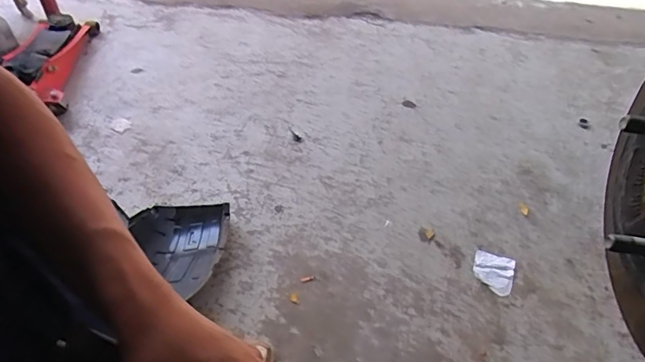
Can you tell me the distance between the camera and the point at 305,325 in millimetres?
1421

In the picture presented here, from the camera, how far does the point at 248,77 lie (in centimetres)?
221.2

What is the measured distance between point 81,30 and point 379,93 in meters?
1.483

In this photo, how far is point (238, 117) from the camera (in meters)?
2.017

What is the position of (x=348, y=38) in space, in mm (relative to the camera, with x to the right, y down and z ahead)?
(140, -761, 2478)

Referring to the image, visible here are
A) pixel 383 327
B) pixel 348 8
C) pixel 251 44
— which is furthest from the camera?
pixel 348 8

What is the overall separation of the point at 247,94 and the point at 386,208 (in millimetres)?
837

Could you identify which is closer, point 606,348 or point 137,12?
point 606,348

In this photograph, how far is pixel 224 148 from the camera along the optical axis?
1.889 metres

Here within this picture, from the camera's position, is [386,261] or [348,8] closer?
[386,261]

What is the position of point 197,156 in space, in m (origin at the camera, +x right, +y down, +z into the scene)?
(-0.502, -0.098, 1.867)

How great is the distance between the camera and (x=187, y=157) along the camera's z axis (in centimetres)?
185.8

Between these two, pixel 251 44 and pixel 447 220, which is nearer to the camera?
pixel 447 220

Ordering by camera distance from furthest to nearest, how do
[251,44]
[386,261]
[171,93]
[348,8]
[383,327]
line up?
1. [348,8]
2. [251,44]
3. [171,93]
4. [386,261]
5. [383,327]

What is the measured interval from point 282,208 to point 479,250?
0.726 metres

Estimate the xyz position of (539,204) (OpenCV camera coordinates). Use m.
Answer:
(0.856, 0.094, 1.835)

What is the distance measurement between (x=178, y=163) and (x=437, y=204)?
3.369 feet

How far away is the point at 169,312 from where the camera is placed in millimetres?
280

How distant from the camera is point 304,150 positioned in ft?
6.254

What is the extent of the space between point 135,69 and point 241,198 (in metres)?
0.946

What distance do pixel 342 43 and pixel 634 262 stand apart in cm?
223.0

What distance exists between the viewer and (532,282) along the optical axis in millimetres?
1592

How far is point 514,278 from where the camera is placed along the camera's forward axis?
5.238 feet
